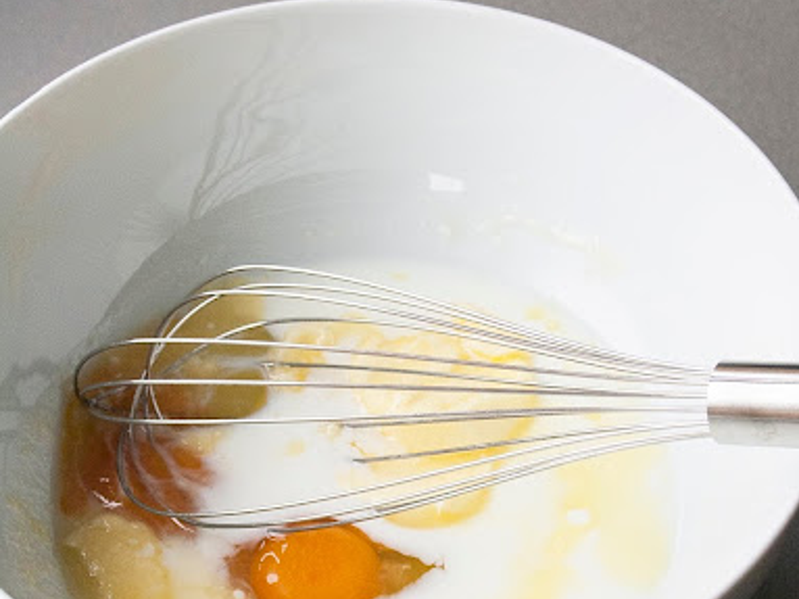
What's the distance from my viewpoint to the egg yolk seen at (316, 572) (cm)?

75.2 centimetres

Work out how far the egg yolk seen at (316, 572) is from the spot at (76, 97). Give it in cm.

18.1 centimetres

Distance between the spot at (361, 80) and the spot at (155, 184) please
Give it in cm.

7.9 centimetres

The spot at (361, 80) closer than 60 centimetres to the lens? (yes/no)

no

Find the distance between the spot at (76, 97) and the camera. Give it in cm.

81.1 centimetres

